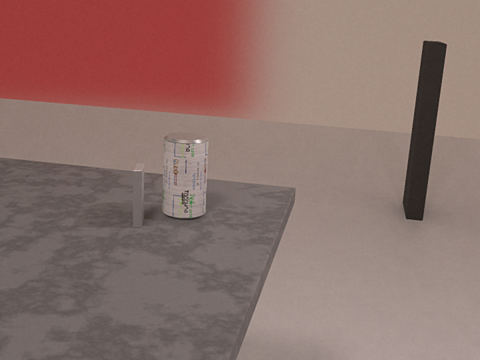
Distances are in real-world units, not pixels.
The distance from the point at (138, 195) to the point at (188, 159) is 0.09 meters.
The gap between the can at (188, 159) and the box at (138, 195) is 0.03 meters.
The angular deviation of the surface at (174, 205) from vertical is 0 degrees.
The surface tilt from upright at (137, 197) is 0 degrees.
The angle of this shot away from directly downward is 75 degrees.
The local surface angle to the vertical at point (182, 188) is 0 degrees.
